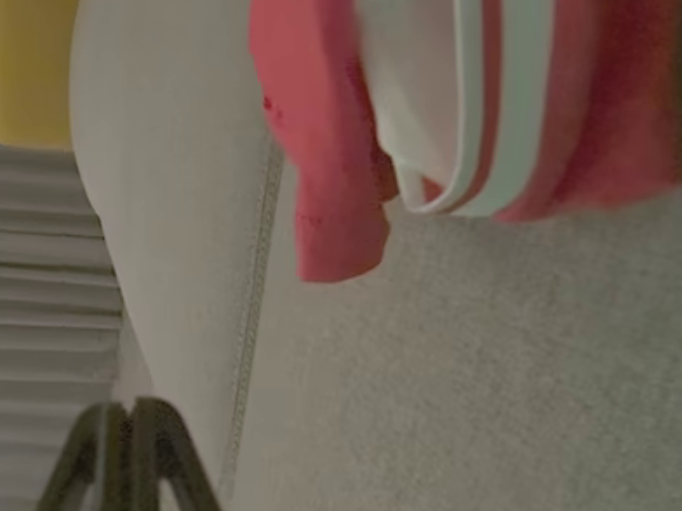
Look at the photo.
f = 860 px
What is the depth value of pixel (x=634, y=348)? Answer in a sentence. The range from the camera to pixel (x=634, y=348) is 177 mm.
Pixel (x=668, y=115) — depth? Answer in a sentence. Pixel (x=668, y=115) sits 171 mm from the camera.
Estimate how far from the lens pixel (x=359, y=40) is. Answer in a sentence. The depth of pixel (x=359, y=40) is 181 mm.
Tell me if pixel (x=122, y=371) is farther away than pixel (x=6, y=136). Yes.
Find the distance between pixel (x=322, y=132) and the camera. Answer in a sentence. The depth at pixel (x=322, y=132) is 188 mm.
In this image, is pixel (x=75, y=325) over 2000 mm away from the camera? Yes.
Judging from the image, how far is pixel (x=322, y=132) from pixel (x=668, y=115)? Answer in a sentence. The distance from pixel (x=322, y=132) to pixel (x=668, y=115) is 62 mm.
